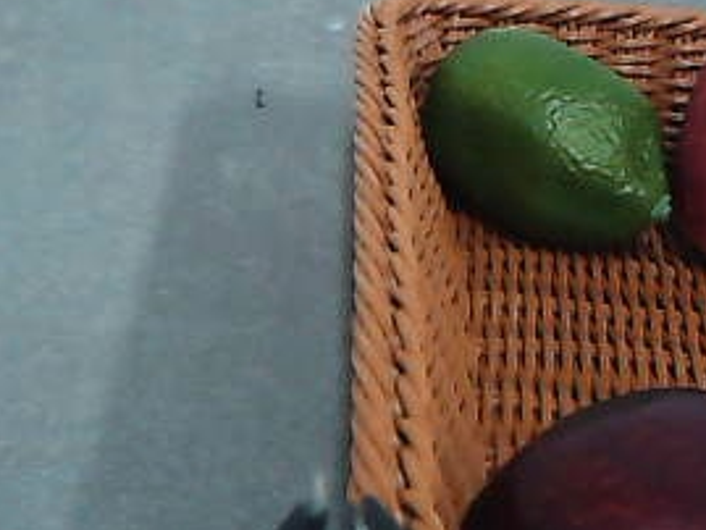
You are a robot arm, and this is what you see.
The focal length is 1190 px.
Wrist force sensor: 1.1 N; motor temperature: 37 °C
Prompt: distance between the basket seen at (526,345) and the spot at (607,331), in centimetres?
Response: 2.7 centimeters

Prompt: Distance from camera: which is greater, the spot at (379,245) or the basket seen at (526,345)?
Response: the basket seen at (526,345)

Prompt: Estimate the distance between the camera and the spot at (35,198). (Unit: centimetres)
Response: 38.9 centimeters

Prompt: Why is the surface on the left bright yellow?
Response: It's bluish grey, not yellow.

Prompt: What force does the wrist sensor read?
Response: The wrist sensor reads 1.1 N.

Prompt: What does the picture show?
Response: A woven basket on a grey surface holds a shiny green fruit-like object and two dark reddish, rounded objects that are partly out of view.

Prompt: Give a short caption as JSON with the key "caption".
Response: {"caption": "Green and dark red fruit-like objects in a wicker basket"}

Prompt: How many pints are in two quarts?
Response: Four pints.

